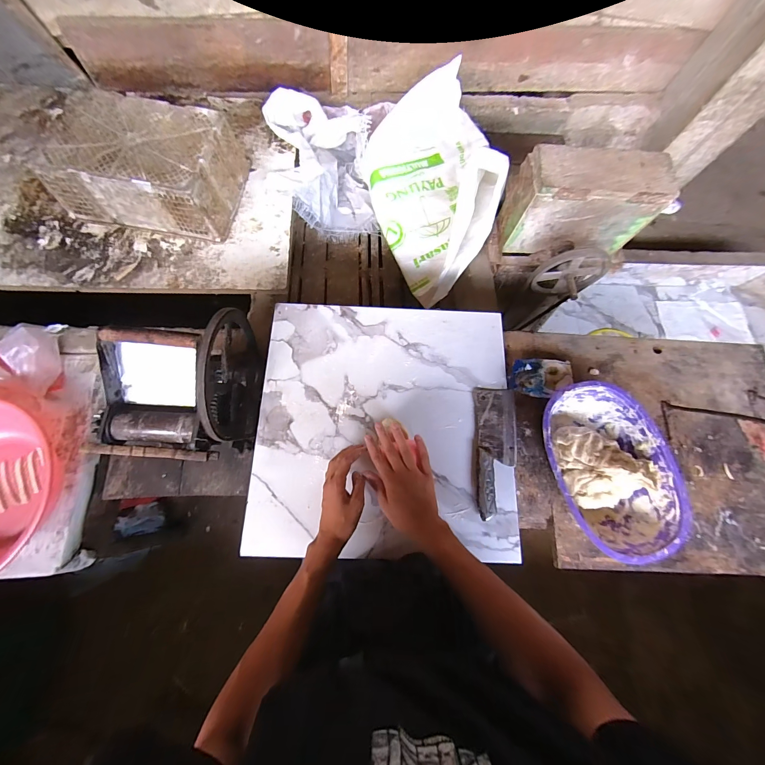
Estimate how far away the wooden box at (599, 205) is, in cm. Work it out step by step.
Edges: (505, 197), (678, 196)
Actual size ≈ 46.9 cm
Size in pixels = √((678 - 505)² + (197 - 196)²) = 173 px
Focal length ≈ 330 px
Depth = focal length × actual size / size in pixels = 330 × 46.9 / 173 = 89.5 cm
